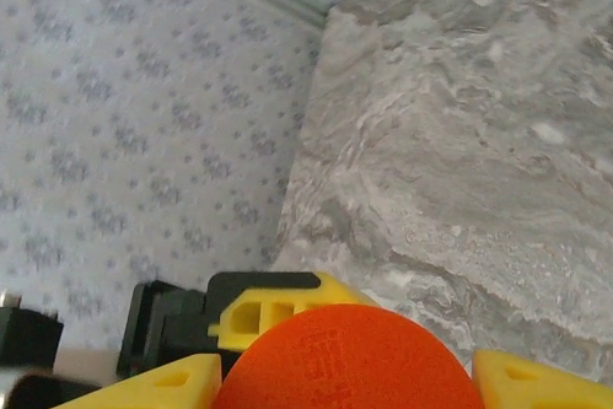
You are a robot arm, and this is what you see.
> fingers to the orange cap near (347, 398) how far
1.5 centimeters.
